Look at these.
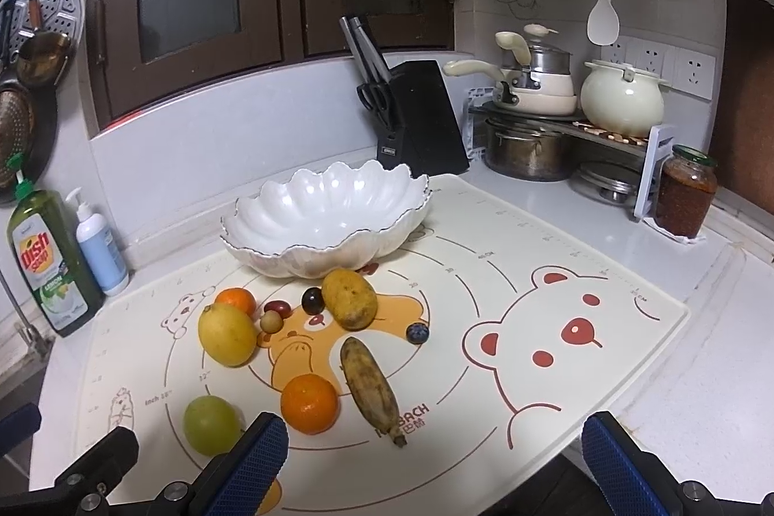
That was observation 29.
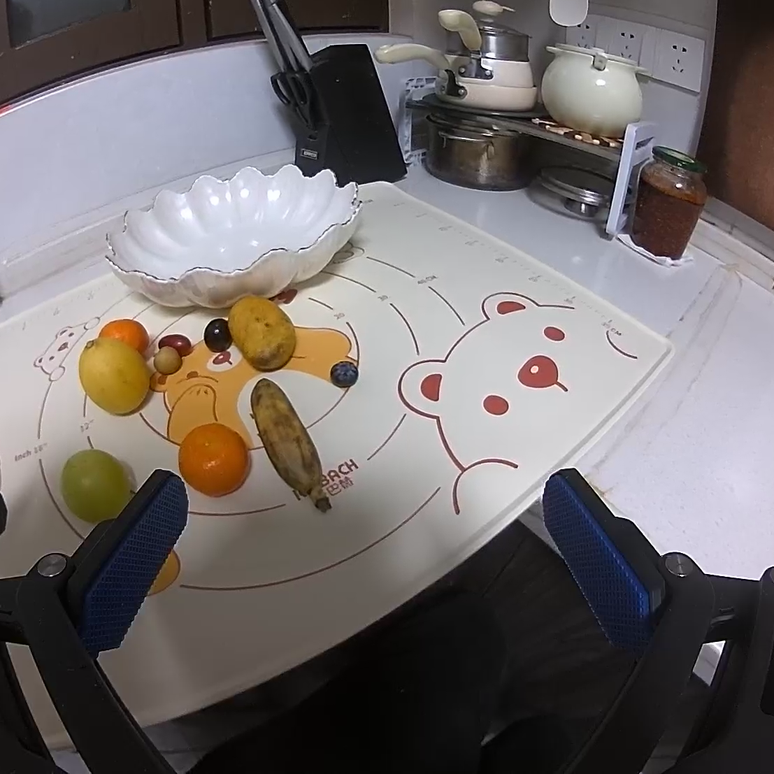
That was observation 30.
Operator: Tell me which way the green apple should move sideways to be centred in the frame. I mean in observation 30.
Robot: right
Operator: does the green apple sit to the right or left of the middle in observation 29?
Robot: left
